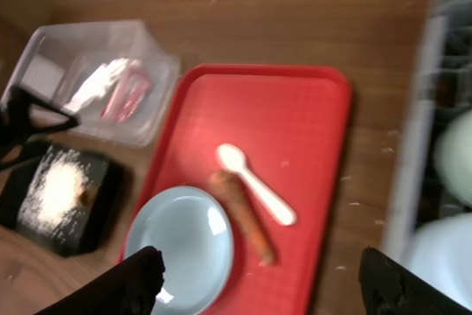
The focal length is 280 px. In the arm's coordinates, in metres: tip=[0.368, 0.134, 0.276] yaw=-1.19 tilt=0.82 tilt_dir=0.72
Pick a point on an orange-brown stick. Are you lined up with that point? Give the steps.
Orange-brown stick: pixel (225, 187)
Where the gripper would land, going straight down: (335, 256)
Offset right in the image ≈ -0.137 m
Offset up in the image ≈ 0.088 m
Image right, in the arm's axes = (cos(yaw), sin(yaw)) = (cos(-1.19), sin(-1.19)) = (0.372, -0.928)
Image up, in the arm's axes = (-sin(yaw), cos(yaw)) = (0.928, 0.372)
Move = offset right × image right + offset up × image up = -0.137 × (0.372, -0.928) + 0.088 × (0.928, 0.372) = (0.031, 0.160) m
Target = tip + move = (0.368, 0.134) + (0.031, 0.160) = (0.399, 0.294) m
Length of the move = √(0.031² + 0.160²) = 0.163 m
Lined up (within 0.02 m)? 0.163 ≥ 0.02, so no
